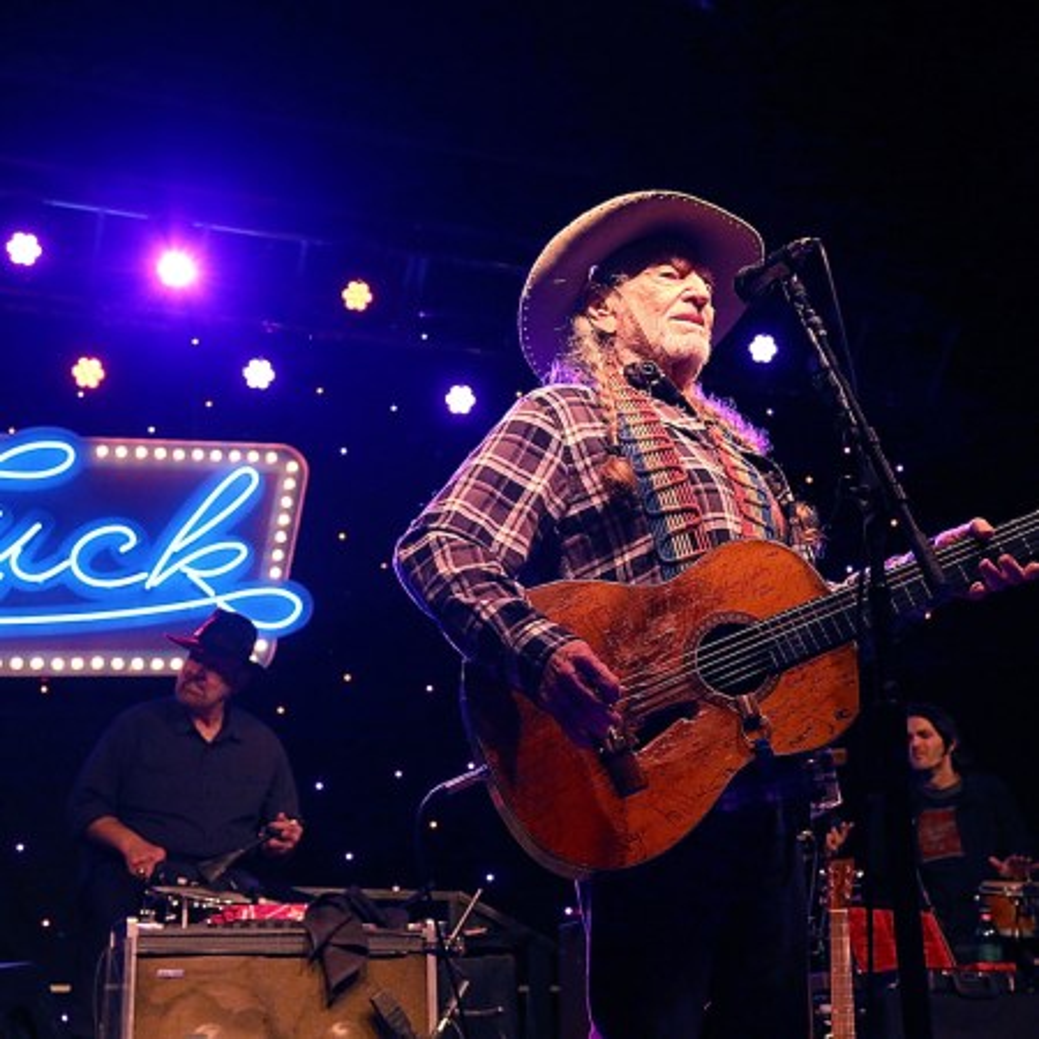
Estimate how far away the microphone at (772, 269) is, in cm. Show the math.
Opposite edges: (736, 292), (821, 244)
True size across the view ≈ 21.4 cm
Size in pixels = √((821 - 736)² + (292 - 244)²) = 98 px
Focal length ≈ 1490 px
Distance from the camera = focal length · true size / size in pixels = 1490 · 21.4 / 98 = 325.4 cm
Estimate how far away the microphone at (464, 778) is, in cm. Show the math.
Opposite edges: (437, 790), (487, 768)
True size across the view ≈ 11.1 cm
Size in pixels = √((487 - 437)² + (790 - 768)²) = 55 px
Distance from the camera = focal length · true size / size in pixels = 1490 · 11.1 / 55 = 300.7 cm
